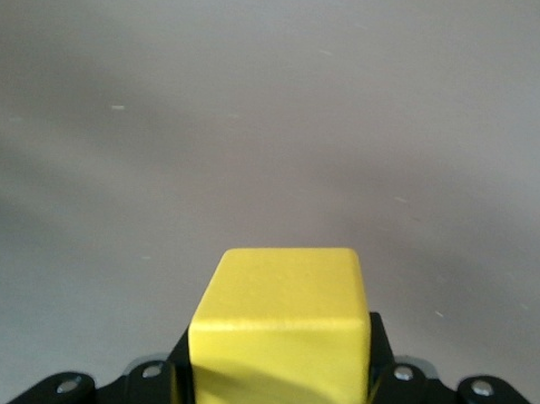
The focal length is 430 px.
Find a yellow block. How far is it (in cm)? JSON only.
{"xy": [278, 332], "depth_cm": 11.6}
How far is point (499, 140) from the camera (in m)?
0.36
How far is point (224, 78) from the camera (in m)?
0.36
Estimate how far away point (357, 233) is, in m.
0.39
